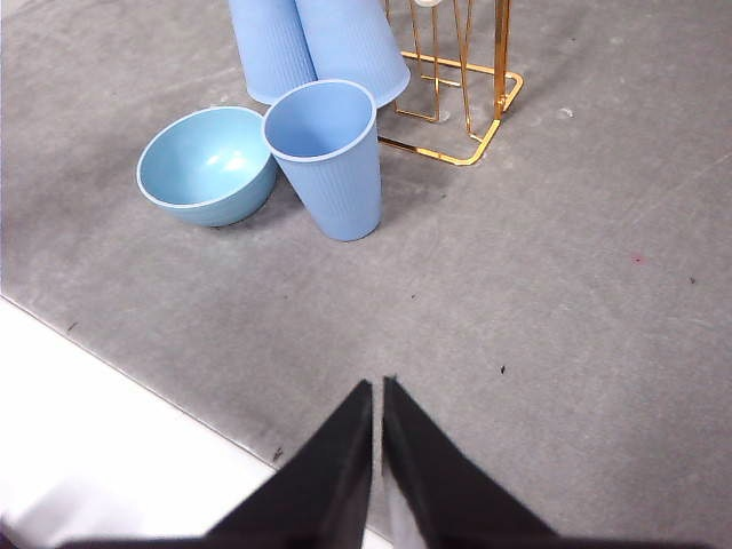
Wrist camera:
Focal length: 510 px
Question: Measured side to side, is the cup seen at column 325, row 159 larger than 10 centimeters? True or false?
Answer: false

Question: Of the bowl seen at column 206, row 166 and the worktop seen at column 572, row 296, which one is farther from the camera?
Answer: the bowl

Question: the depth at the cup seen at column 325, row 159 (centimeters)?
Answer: about 33.6 centimeters

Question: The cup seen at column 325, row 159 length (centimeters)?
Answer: about 12.0 centimeters

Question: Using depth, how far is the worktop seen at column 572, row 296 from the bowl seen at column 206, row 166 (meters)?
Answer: about 0.343 meters

